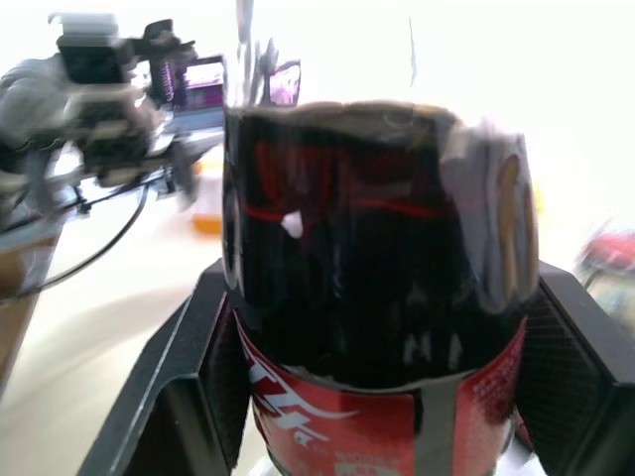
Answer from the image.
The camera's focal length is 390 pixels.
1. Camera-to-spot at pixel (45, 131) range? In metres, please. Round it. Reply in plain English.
The spot at pixel (45, 131) appears at a camera distance of 0.25 metres.
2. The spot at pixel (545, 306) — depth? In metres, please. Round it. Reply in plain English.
Measured from the camera, the spot at pixel (545, 306) is 0.07 metres away.
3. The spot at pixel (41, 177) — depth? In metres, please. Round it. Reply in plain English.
The spot at pixel (41, 177) has a depth from the camera of 0.24 metres.
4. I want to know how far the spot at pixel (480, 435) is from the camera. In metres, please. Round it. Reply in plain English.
Measured from the camera, the spot at pixel (480, 435) is 0.06 metres away.
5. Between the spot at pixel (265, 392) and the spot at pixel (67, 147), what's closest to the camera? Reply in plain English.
Measured from the camera, the closer of the spot at pixel (265, 392) and the spot at pixel (67, 147) is the spot at pixel (265, 392).
